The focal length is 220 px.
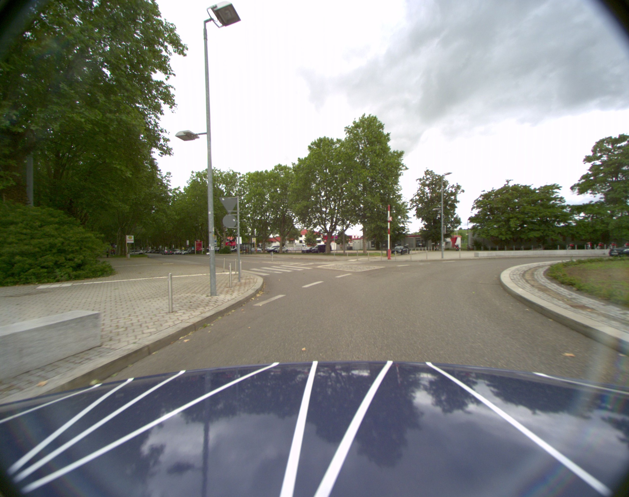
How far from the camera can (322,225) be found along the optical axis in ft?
128

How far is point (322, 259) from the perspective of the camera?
29.1 m

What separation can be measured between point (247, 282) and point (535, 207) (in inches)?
1680

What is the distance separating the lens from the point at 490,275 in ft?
37.3

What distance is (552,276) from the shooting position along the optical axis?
9.01 m

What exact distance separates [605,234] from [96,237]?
55555 millimetres

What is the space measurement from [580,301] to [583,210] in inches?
1650

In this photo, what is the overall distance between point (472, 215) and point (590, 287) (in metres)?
40.2

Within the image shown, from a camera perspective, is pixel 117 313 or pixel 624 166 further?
pixel 624 166

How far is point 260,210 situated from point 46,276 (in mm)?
39023

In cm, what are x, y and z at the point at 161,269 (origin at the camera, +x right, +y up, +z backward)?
(-1147, -136, -1641)

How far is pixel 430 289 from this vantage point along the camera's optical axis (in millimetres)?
8451

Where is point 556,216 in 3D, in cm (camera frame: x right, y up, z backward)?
(3530, 509, -3245)

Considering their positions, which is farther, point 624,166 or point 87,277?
point 624,166

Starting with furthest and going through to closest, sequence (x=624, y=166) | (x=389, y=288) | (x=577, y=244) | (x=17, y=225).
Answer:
(x=577, y=244)
(x=624, y=166)
(x=17, y=225)
(x=389, y=288)

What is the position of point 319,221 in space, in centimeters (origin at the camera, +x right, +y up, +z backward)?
(69, 482, -3616)

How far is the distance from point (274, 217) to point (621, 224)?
55833 millimetres

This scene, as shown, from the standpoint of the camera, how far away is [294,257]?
33.0 metres

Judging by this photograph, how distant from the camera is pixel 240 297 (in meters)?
7.38

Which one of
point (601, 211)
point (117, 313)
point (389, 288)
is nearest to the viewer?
point (117, 313)

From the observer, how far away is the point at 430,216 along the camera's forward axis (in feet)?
138

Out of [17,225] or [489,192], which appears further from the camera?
[489,192]

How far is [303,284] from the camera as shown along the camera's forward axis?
10.4m
